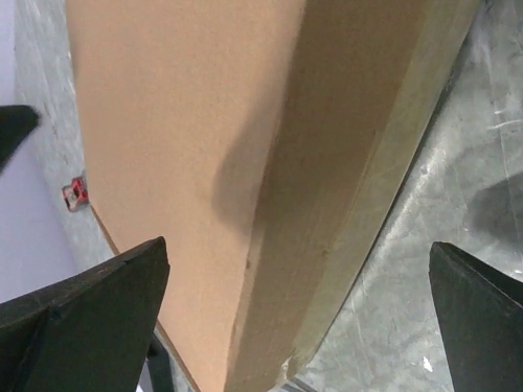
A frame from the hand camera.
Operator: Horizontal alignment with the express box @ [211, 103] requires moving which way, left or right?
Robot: Left
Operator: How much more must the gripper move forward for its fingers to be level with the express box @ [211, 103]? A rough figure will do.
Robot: ~3 centimeters
